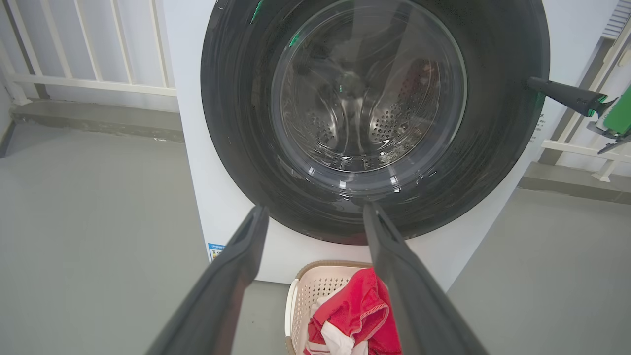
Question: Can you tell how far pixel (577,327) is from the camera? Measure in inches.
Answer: Roughly 25.8 inches.

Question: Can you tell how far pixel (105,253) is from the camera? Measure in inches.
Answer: Pixel (105,253) sits about 22.8 inches away.

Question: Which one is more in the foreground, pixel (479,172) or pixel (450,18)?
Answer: Pixel (450,18) sits closer.

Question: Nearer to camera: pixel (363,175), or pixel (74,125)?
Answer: Pixel (363,175) is the nearer one.

